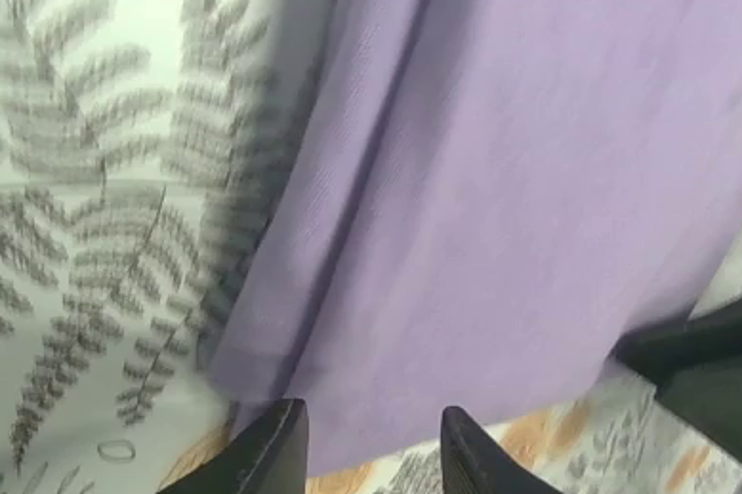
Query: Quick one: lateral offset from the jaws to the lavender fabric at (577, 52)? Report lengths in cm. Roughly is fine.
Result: Right 4 cm
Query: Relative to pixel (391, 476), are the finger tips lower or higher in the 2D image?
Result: Higher
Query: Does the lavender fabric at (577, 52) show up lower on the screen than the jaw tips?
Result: No
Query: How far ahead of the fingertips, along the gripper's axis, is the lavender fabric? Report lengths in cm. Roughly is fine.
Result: About 7 cm
